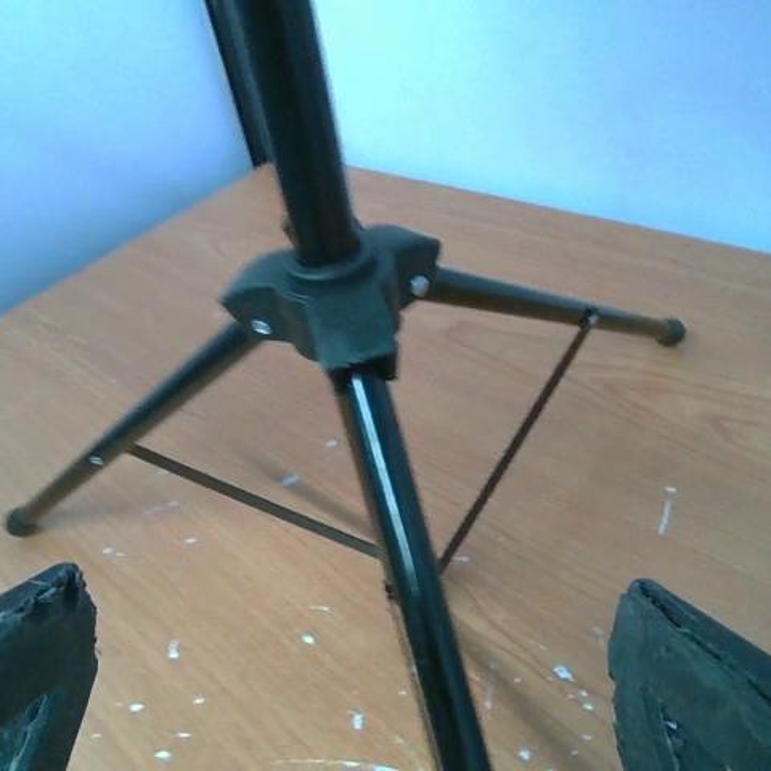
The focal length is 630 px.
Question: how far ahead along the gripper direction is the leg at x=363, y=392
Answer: Around 7.6 centimetres forward.

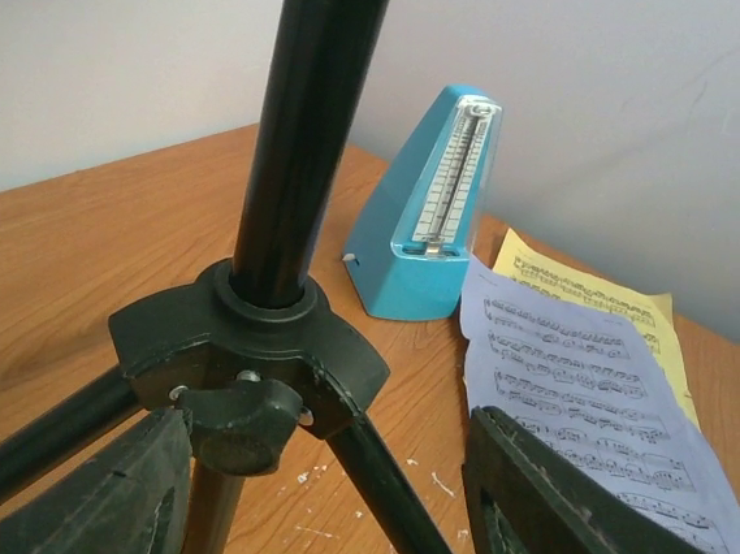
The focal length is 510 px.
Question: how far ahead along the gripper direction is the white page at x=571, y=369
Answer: Around 30.9 centimetres forward.

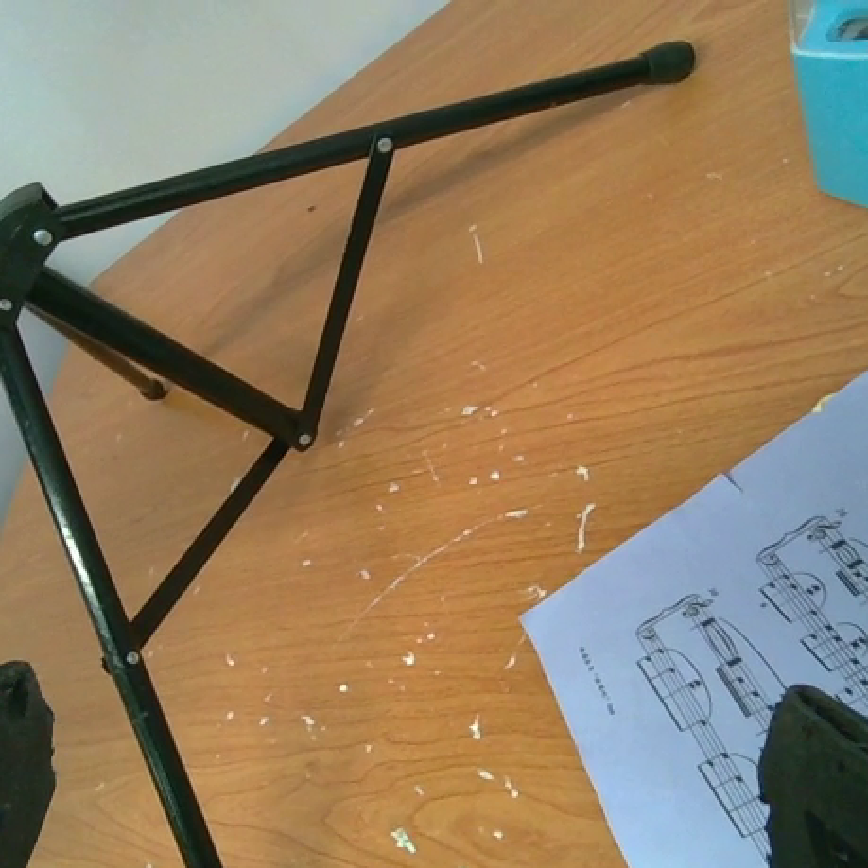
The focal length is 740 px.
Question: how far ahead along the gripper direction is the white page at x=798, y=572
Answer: Around 11.9 centimetres forward.

